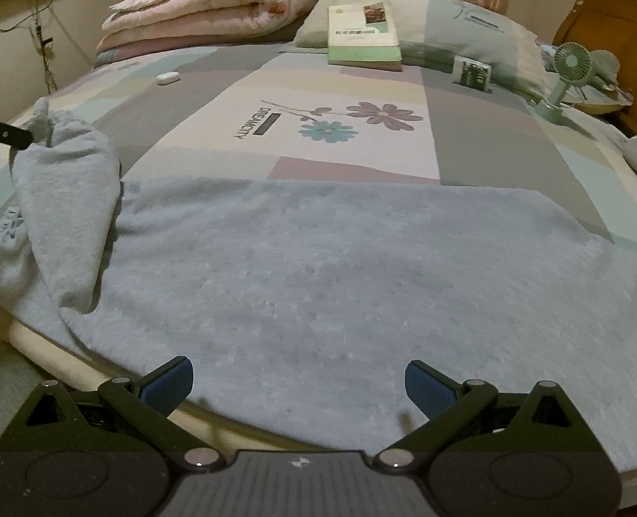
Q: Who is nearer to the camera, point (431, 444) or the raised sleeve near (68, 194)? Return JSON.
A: {"estimate": "point (431, 444)"}
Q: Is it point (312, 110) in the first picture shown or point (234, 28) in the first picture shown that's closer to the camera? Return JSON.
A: {"estimate": "point (312, 110) in the first picture shown"}
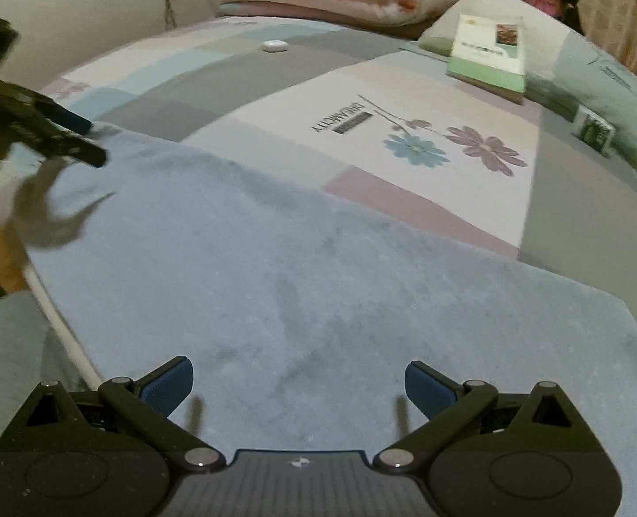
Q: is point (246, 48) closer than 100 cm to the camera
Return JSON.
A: {"estimate": true}
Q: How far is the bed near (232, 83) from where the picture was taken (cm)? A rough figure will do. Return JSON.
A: {"estimate_cm": 45}
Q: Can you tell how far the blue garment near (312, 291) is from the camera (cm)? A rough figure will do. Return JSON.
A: {"estimate_cm": 20}
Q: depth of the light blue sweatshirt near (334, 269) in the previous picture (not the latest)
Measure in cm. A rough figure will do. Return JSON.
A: {"estimate_cm": 23}
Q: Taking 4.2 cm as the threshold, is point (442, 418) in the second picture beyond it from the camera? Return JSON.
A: {"estimate": true}
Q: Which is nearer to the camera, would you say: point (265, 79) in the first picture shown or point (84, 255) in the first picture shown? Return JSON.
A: {"estimate": "point (84, 255) in the first picture shown"}
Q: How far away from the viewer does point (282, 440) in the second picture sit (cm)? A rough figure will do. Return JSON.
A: {"estimate_cm": 14}
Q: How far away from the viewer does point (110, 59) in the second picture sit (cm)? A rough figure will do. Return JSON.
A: {"estimate_cm": 71}
